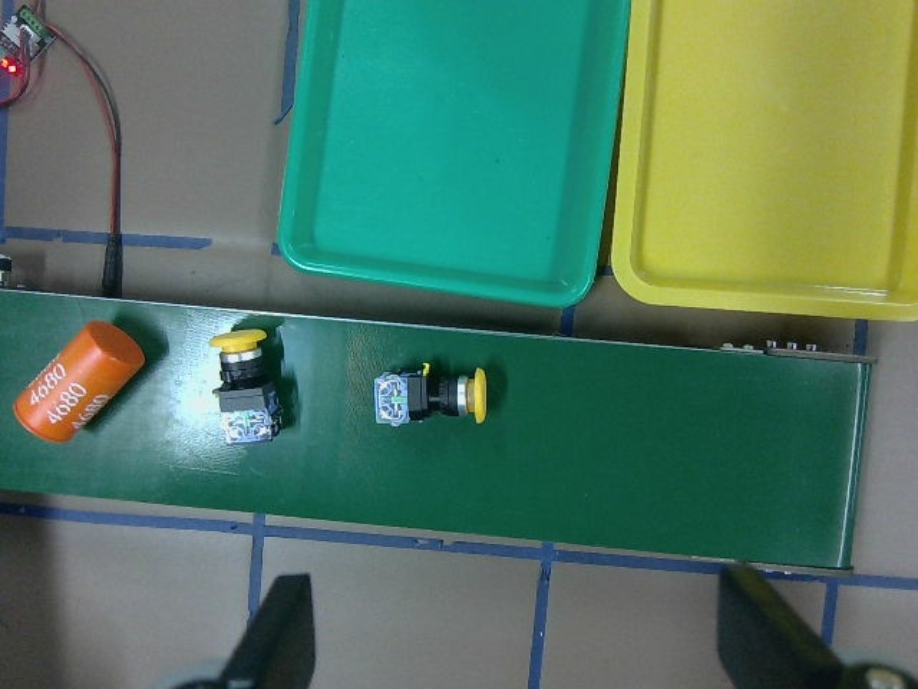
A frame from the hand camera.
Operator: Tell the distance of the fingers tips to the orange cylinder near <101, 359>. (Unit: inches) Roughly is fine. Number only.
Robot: 16
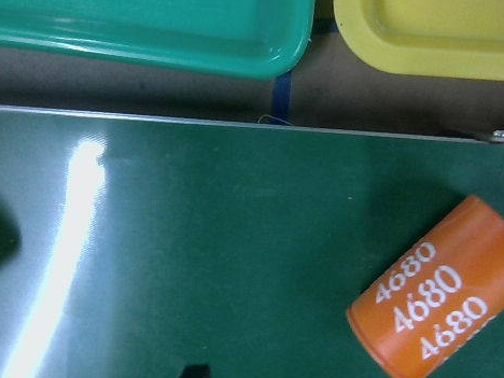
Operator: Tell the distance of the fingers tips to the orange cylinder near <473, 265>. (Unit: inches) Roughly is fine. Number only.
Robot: 3
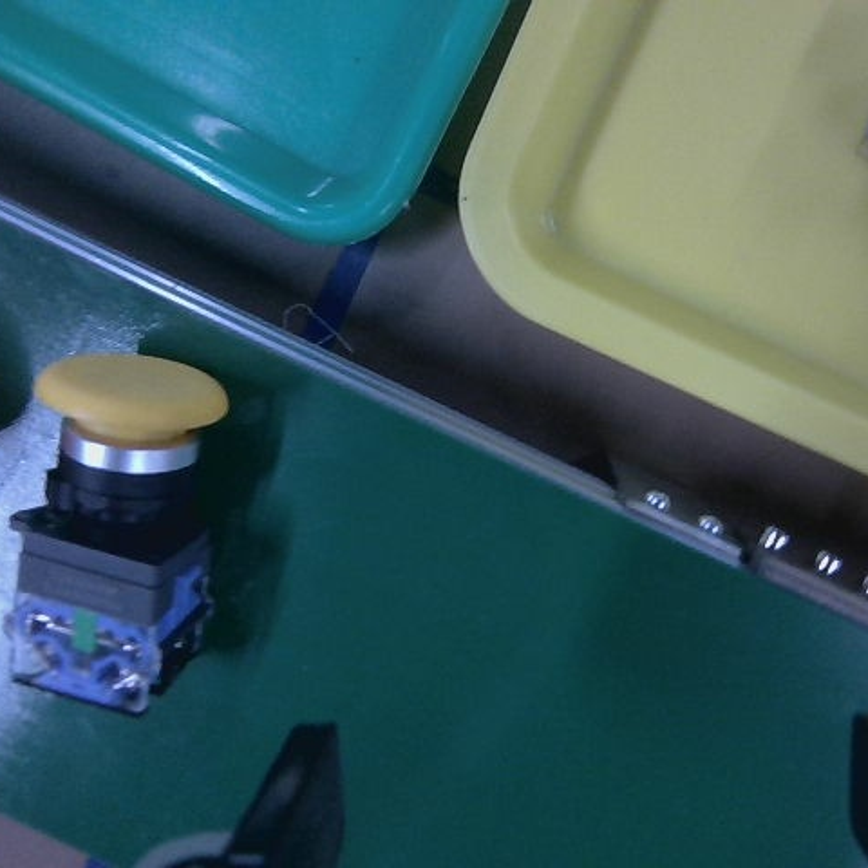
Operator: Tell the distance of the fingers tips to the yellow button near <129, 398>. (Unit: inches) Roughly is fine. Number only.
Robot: 5
